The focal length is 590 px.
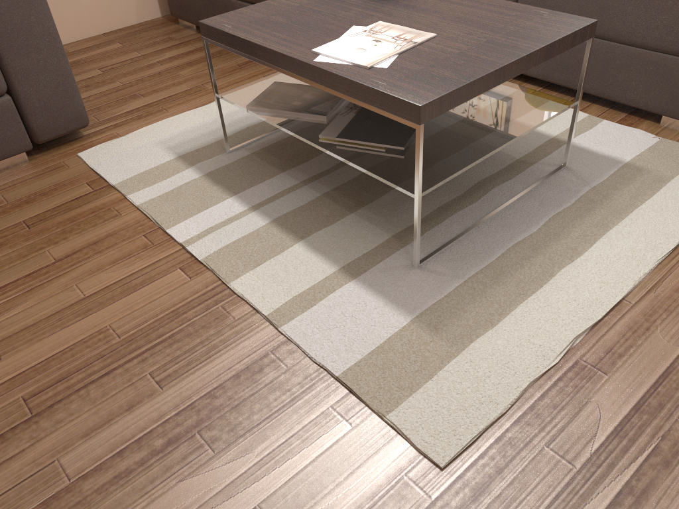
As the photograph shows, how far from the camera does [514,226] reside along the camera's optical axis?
6.58ft

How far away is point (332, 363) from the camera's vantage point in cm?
158

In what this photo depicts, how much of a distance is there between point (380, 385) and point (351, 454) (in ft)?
0.68

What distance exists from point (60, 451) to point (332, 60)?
1.31 m

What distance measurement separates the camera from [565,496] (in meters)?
1.26

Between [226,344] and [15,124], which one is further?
[15,124]

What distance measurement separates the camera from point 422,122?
1.55m

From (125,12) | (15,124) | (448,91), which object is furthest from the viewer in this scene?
(125,12)

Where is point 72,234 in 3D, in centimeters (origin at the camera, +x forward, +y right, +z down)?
(214, -97, -7)

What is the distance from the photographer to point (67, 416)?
1.51m

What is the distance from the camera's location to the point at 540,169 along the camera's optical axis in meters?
2.26

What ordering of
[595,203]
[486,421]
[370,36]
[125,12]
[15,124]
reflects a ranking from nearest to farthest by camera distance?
[486,421], [370,36], [595,203], [15,124], [125,12]

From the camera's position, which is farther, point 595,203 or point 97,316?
point 595,203

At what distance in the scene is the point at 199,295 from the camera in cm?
184

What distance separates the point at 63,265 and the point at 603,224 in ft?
6.01

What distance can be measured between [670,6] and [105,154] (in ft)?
7.75

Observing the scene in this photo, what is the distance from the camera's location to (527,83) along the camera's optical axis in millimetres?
2908

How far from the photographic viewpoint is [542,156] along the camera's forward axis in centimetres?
235

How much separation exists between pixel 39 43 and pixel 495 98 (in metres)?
1.84

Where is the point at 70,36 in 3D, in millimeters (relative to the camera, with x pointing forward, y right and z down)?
(3821, -1747, -1416)

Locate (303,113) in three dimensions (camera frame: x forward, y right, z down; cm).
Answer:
(215, -13, -52)

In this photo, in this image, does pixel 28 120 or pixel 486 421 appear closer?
pixel 486 421

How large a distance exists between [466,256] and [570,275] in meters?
0.32
